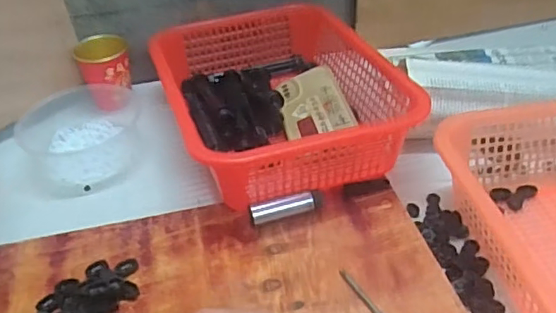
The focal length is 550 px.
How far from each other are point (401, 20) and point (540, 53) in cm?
20.0

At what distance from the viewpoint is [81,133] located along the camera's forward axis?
0.696 metres

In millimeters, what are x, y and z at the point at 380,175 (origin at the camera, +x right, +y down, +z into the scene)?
(110, 20, 595)

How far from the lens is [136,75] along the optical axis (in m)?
0.788

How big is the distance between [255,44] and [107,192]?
30.4cm

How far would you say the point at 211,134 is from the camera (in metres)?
0.627

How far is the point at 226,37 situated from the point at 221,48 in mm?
17

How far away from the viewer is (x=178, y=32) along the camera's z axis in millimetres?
744

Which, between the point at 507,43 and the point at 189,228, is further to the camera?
the point at 507,43

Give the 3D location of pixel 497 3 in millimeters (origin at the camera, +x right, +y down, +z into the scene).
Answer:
(336, -234, 856)

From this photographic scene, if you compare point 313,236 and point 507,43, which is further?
point 507,43

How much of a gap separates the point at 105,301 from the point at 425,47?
1.931ft

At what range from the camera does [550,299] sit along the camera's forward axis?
49.1 cm

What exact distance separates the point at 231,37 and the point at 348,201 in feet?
1.055

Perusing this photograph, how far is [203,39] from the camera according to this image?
30.02 inches

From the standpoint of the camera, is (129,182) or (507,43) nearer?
(129,182)

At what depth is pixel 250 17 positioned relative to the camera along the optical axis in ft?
2.533

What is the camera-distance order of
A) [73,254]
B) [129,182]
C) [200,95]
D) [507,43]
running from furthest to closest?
[507,43] → [200,95] → [129,182] → [73,254]

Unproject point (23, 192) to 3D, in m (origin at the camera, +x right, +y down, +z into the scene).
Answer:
(-0.290, 0.041, 0.626)

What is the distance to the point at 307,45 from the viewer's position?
2.599 ft

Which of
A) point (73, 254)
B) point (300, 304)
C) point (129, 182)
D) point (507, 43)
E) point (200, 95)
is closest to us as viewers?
point (300, 304)

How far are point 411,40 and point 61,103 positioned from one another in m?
0.512

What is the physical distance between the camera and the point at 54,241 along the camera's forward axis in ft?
1.802
